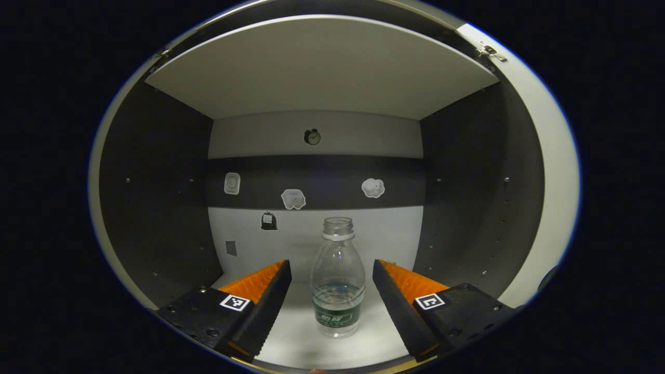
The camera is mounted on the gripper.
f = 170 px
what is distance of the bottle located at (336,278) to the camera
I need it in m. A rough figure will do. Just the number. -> 0.15
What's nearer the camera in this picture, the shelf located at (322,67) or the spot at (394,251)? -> shelf located at (322,67)
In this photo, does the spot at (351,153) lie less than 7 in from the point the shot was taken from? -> no
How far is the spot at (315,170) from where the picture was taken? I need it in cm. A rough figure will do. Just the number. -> 30
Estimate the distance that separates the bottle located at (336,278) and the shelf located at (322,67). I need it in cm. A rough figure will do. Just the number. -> 29
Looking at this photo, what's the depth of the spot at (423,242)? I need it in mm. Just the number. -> 301
